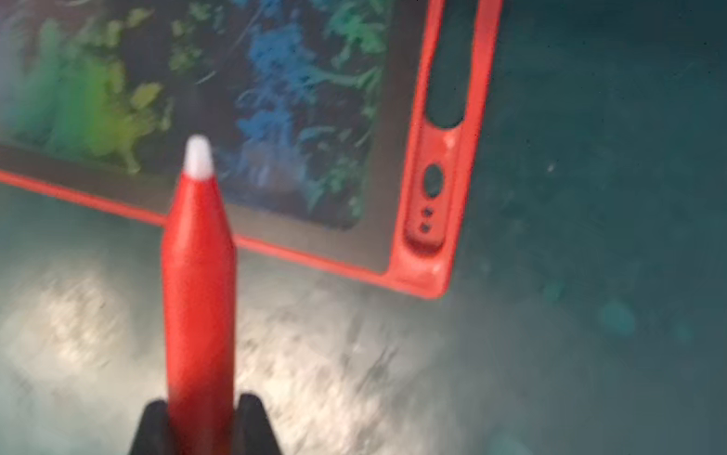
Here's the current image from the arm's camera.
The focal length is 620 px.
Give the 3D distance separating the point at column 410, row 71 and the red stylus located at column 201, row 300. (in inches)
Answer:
Somewhere around 4 inches.
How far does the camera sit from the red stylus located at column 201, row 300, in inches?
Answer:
I'd say 3 inches.
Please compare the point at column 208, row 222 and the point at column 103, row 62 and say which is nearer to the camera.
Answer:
The point at column 208, row 222, it seems.
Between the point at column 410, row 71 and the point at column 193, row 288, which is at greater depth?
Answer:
The more distant is the point at column 410, row 71.
